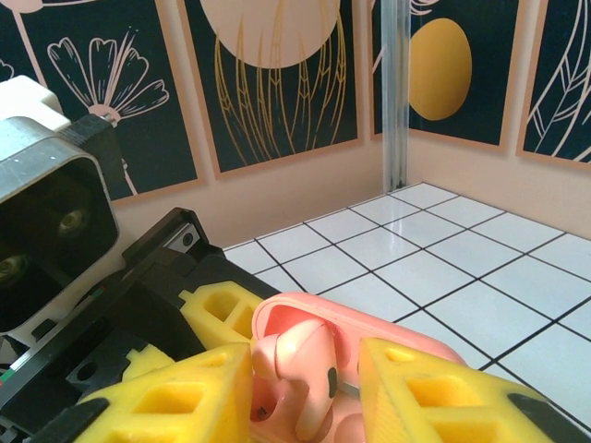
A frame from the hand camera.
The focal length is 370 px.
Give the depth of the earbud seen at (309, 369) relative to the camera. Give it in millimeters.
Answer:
89 millimeters.
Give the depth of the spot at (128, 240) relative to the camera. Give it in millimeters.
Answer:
147 millimeters.
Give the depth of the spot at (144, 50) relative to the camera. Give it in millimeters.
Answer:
549 millimeters.
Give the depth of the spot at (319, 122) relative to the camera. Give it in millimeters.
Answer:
730 millimeters.
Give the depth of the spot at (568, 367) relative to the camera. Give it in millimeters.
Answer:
348 millimeters.
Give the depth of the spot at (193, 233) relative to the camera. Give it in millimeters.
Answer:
163 millimeters.
